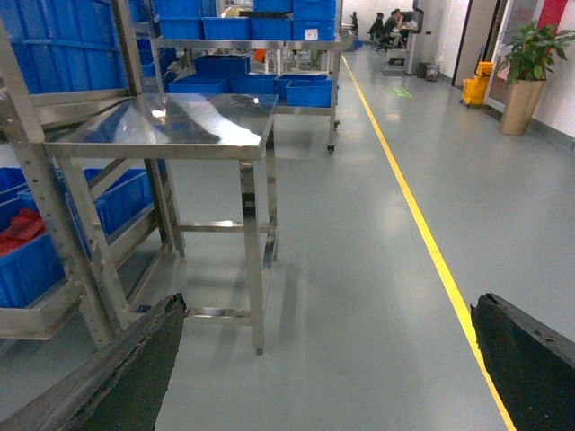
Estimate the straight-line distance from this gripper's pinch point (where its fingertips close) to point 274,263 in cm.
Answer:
166.2

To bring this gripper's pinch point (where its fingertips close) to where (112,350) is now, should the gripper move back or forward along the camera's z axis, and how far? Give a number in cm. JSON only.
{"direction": "back", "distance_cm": 2.5}

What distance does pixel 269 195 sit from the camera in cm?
158.0

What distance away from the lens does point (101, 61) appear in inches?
50.34

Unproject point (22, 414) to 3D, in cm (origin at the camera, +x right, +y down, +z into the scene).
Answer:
(-4.6, 3.2, 6.1)

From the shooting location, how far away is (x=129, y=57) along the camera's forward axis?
4.378 feet

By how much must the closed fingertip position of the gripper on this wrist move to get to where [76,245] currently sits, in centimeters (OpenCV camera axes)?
(-62.9, 4.1, 93.5)

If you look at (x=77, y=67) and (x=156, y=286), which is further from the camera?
(x=156, y=286)

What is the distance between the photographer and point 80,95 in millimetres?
1126

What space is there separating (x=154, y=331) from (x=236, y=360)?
1281 millimetres

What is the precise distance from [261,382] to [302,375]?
0.136 m

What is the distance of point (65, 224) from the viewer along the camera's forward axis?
986 millimetres

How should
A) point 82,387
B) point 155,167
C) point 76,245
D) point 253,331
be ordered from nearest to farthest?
point 82,387, point 76,245, point 253,331, point 155,167

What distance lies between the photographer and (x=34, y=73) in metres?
1.135

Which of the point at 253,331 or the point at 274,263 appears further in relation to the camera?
the point at 274,263

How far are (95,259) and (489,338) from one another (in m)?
1.189

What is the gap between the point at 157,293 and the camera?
5.152 ft

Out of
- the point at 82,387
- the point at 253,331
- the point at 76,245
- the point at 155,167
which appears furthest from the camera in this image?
the point at 155,167

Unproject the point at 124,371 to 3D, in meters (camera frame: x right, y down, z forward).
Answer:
(-0.033, 0.029, 0.071)

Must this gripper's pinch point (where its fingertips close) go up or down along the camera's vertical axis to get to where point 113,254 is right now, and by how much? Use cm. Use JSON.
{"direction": "down", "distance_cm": 9.5}

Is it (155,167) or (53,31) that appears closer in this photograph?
(53,31)

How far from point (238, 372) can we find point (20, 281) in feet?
2.296

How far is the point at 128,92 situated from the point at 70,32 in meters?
0.308

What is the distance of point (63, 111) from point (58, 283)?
1.689 ft

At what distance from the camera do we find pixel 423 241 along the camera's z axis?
1937mm

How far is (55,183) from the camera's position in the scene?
3.073 ft

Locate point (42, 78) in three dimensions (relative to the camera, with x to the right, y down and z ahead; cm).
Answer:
(-79.1, -46.0, 114.2)
